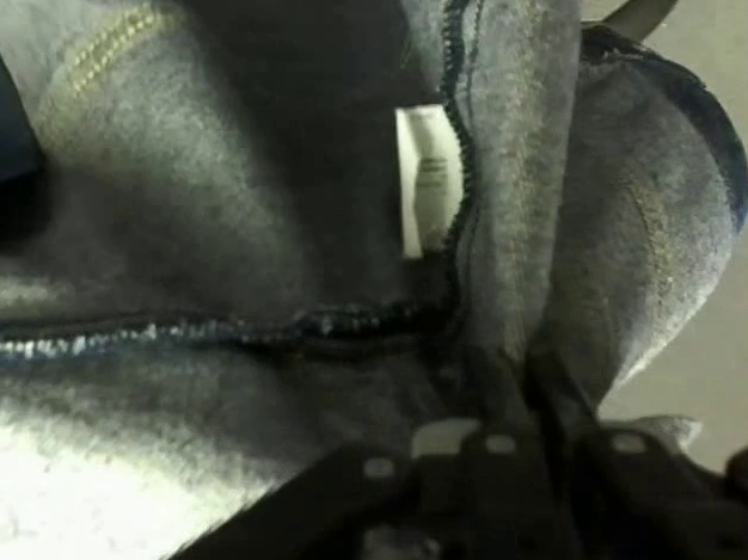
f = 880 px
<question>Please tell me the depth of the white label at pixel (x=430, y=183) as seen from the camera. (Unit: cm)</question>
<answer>17.3</answer>
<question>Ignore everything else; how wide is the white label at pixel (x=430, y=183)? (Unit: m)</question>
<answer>0.013</answer>
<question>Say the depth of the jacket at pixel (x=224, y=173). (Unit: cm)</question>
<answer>18.1</answer>
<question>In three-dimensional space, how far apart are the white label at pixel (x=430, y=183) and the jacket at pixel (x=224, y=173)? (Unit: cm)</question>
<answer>4.3</answer>
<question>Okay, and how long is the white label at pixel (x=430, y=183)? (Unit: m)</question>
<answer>0.029</answer>
